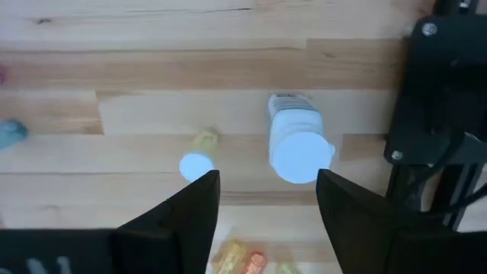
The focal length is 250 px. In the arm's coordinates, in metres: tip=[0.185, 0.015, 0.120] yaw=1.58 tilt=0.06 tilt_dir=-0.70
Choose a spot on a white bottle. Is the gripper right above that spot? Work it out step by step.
White bottle: at (296, 144)
Spot straight below the gripper: (263, 102)
Gap right in the image ≈ 0.018 m
Gap up in the image ≈ -0.005 m
Image right, in the arm's axes = (cos(yaw), sin(yaw)) = (cos(1.58), sin(1.58)) = (-0.009, 1.000)
Image up, in the arm's axes = (-sin(yaw), cos(yaw)) = (-1.000, -0.009)
Move = gap right × image right + gap up × image up = 0.018 × (-0.009, 1.000) + (-0.005) × (-1.000, -0.009) = (0.005, 0.018) m
New position = tip + move = (0.185, 0.015) + (0.005, 0.018) = (0.190, 0.033) m
Distance to move = √(0.005² + 0.018²) = 0.019 m
Lined up (within 0.02 m)? 0.019 < 0.02, so yes
